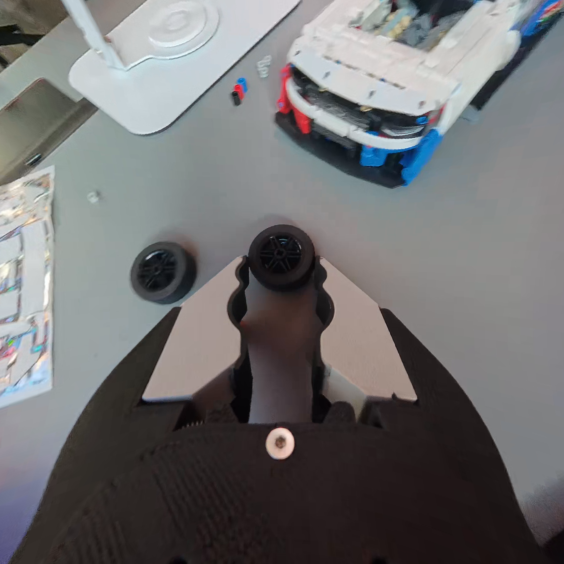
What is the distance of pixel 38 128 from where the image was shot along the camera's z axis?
0.807 feet

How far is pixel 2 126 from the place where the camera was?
25.7 cm

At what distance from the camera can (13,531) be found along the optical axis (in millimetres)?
140

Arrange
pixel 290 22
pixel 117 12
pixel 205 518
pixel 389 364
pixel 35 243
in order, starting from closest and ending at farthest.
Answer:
pixel 205 518 → pixel 389 364 → pixel 35 243 → pixel 290 22 → pixel 117 12

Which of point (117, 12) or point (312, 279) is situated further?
point (117, 12)

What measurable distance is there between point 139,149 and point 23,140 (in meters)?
0.143

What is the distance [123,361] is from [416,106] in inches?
6.95

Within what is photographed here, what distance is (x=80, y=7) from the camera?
18.9 cm

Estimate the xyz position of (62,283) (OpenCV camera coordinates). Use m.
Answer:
(-0.173, 0.001, 0.186)

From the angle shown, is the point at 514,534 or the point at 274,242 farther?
the point at 274,242

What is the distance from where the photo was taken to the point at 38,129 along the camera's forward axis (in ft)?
0.805

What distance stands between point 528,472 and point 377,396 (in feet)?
0.390

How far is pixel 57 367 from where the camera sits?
0.167m

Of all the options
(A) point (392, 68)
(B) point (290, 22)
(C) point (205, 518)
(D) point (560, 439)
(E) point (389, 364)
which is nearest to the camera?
(C) point (205, 518)

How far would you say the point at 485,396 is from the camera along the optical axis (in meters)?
0.123

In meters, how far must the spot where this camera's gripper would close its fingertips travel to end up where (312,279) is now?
0.024

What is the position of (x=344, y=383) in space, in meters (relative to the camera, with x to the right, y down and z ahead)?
(0.018, 0.029, 0.067)

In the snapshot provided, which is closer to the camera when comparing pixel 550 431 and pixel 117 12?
pixel 550 431

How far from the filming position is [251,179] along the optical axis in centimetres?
18.5

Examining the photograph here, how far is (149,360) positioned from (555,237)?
21.7 cm

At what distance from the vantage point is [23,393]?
0.539 feet

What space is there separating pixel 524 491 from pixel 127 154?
1.138 ft

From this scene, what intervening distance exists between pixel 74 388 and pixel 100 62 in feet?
1.066

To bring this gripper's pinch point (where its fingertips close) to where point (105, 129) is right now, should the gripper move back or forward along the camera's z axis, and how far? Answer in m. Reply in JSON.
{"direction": "forward", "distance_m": 0.076}

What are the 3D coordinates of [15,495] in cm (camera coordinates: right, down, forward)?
(-16.5, 13.1, 14.6)

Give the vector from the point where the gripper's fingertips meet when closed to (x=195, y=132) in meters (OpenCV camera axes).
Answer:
(-0.076, -0.117, 0.056)

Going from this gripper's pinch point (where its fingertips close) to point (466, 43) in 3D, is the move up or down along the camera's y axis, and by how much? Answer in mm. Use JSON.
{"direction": "up", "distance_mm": 114}
